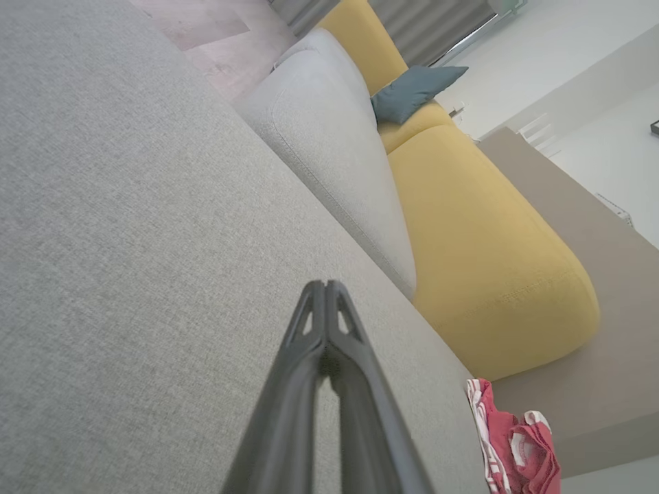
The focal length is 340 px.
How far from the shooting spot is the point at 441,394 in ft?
1.41

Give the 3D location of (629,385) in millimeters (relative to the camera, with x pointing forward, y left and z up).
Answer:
(730, -681, -313)

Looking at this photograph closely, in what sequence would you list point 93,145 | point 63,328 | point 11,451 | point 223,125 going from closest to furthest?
point 11,451
point 63,328
point 93,145
point 223,125

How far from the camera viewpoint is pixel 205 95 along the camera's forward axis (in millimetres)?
365

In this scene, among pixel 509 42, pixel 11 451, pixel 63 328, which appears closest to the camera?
pixel 11 451

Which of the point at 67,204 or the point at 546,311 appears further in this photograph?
the point at 546,311

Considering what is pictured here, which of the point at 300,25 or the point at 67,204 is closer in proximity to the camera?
the point at 67,204

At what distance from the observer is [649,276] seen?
0.86 m

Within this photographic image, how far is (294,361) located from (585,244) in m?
1.27

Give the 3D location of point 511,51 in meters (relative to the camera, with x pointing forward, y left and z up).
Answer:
(2.388, -1.280, 1.375)

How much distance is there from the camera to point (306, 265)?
0.32 m

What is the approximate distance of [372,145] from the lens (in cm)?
116.6

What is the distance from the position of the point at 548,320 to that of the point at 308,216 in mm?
664

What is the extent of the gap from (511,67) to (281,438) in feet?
9.02

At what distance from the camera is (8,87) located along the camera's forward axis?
17.5 centimetres

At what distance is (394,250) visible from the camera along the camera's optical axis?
77.0cm

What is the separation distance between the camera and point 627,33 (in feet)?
5.41

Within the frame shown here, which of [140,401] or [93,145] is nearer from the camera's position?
[140,401]

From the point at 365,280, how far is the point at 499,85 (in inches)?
89.69

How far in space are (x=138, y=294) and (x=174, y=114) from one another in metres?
0.18

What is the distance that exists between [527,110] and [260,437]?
2.15 metres

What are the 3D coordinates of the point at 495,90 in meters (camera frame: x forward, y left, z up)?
(2.142, -1.046, 0.983)

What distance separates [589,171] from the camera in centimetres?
158.5
